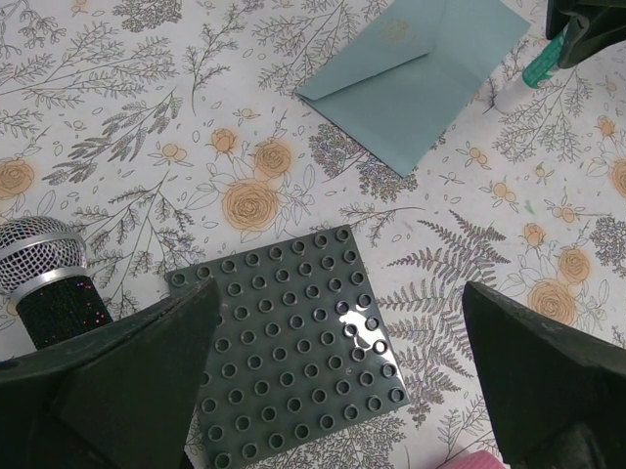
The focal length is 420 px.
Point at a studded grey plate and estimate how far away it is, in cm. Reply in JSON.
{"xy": [302, 378], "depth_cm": 26.5}
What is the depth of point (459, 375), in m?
0.291
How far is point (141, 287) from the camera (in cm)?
27.5
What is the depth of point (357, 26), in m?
0.368
